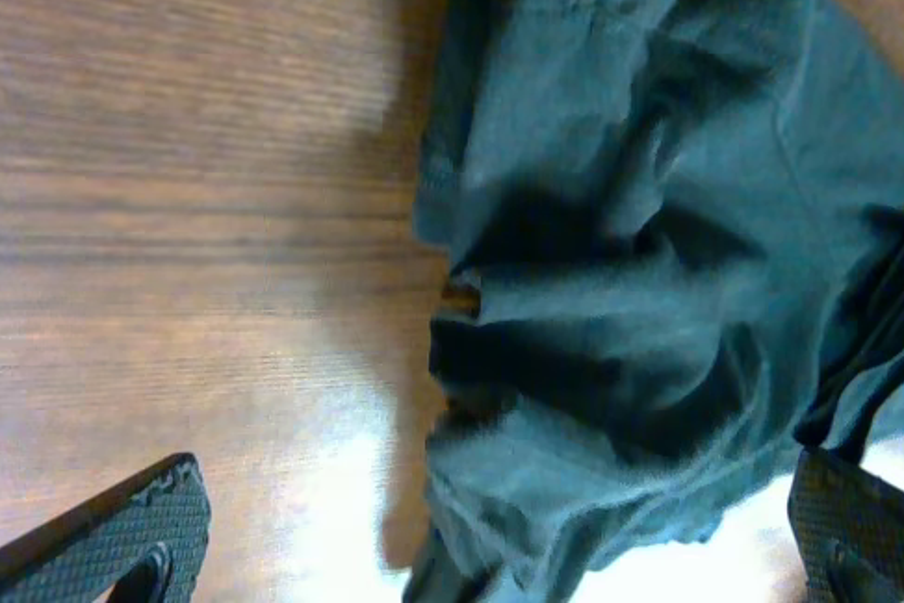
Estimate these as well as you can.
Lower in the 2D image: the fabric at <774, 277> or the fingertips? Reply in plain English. In the 2D image, the fingertips appear lower than the fabric at <774, 277>.
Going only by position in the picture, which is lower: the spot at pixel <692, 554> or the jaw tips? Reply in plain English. In the picture, the spot at pixel <692, 554> appears lower than the jaw tips.
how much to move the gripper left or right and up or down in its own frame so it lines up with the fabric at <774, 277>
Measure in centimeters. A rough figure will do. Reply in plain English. The sideways and vertical offset from the gripper's axis to the fabric at <774, 277> is 11 centimeters to the right and 3 centimeters down.
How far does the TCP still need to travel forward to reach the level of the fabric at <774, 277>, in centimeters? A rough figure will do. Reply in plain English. Counting only the direction the gripper points, the fabric at <774, 277> is ahead of the jaw tips by 14 centimeters.
